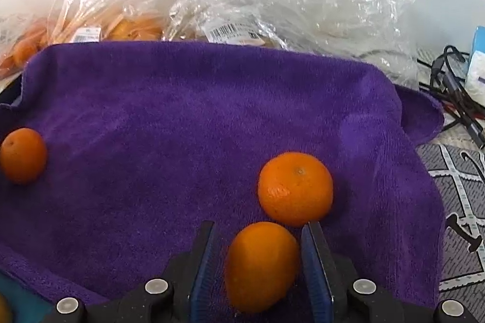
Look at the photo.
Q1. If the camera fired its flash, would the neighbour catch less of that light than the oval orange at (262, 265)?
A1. yes

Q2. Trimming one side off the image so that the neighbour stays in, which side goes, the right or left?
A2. right

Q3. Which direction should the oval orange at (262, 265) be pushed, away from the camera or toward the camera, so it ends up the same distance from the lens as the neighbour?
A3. away from the camera

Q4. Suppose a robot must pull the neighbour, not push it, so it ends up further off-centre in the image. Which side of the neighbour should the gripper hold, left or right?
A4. left

